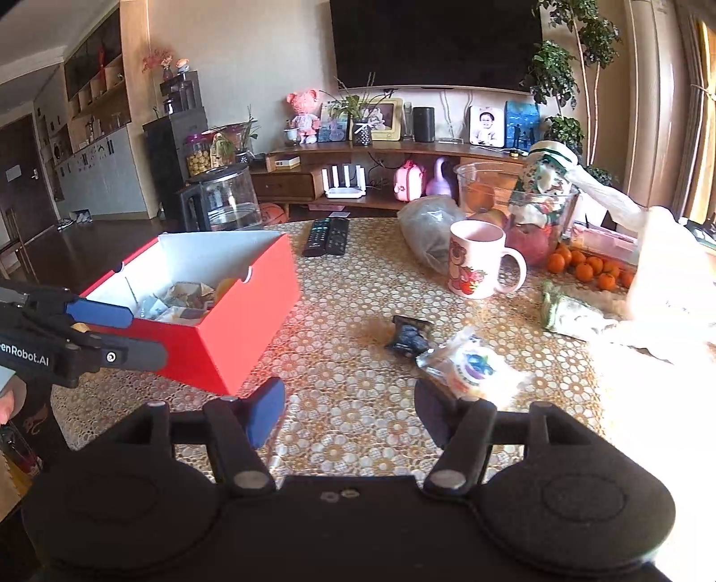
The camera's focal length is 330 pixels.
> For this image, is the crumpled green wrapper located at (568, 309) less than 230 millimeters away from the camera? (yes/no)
No.
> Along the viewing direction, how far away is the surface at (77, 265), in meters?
The depth is 2.168 meters.
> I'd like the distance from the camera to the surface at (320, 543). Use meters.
Roughly 0.042 meters.
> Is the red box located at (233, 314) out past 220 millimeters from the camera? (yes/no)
Yes.
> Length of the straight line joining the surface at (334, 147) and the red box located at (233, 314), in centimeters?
Roughly 171.4 centimeters in a straight line.
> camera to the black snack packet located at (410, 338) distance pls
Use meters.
Roughly 0.373 meters from the viewpoint.
